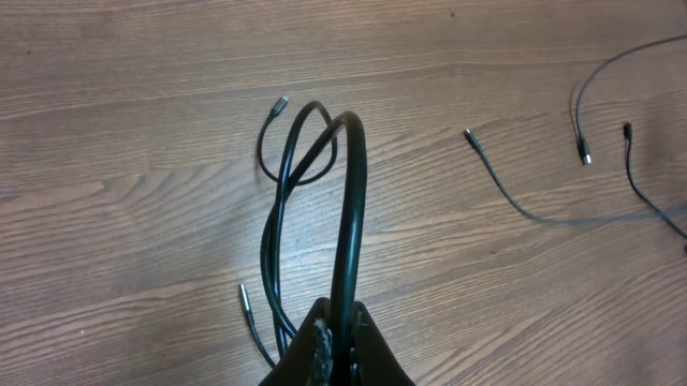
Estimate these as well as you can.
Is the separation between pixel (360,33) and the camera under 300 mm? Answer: No
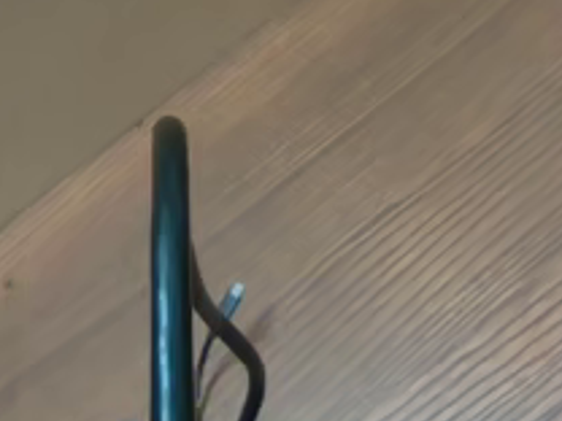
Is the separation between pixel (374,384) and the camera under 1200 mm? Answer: Yes
